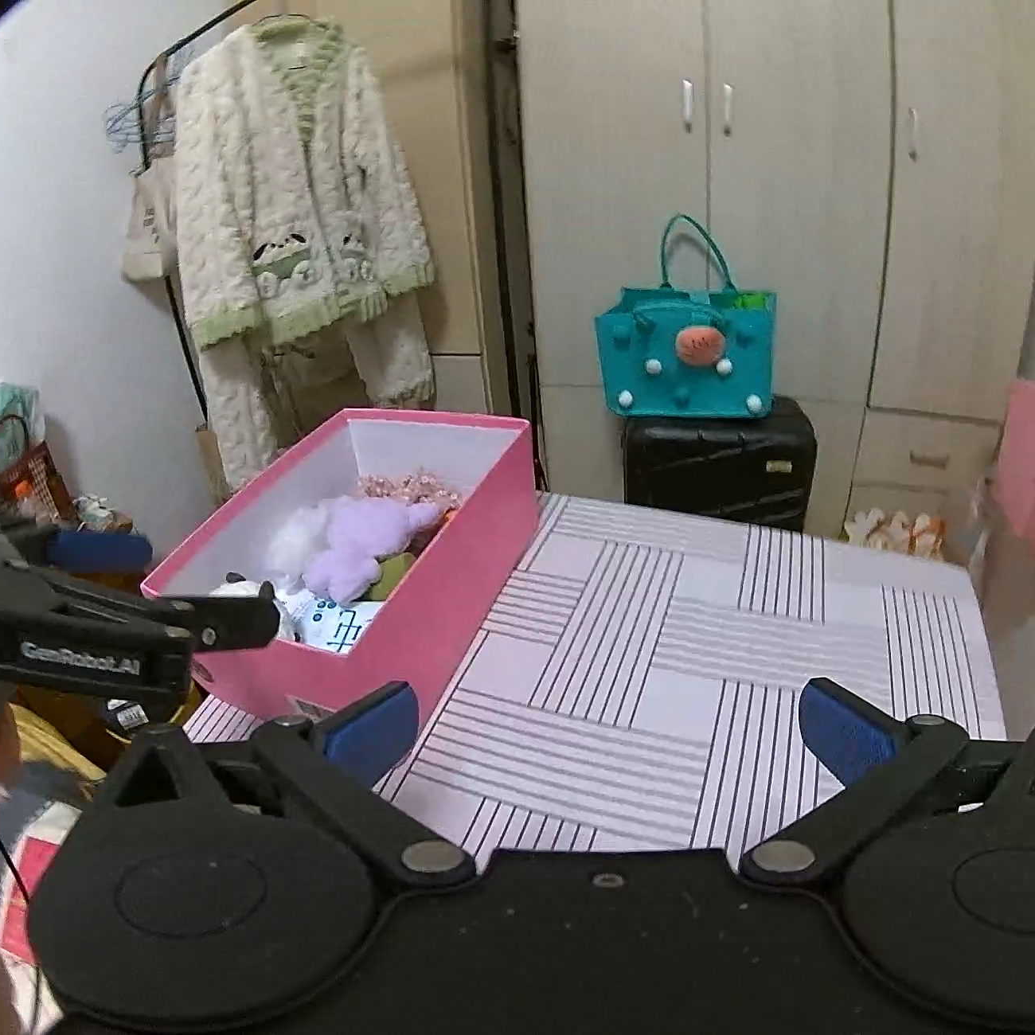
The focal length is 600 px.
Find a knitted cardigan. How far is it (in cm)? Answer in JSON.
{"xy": [298, 217], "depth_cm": 82.5}
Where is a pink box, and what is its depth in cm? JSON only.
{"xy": [418, 638], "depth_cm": 35.4}
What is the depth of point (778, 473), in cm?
102.8
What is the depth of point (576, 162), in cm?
94.1
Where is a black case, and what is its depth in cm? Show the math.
Pixel: (719, 469)
Edge pixels: (624, 436), (813, 468)
Apparent size = √((813 − 624)² + (468 − 436)²) = 192 px
Actual size ≈ 34.6 cm
Depth = focal length × actual size / apparent size = 600 × 34.6 / 192 = 108.1 cm
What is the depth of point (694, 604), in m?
0.471
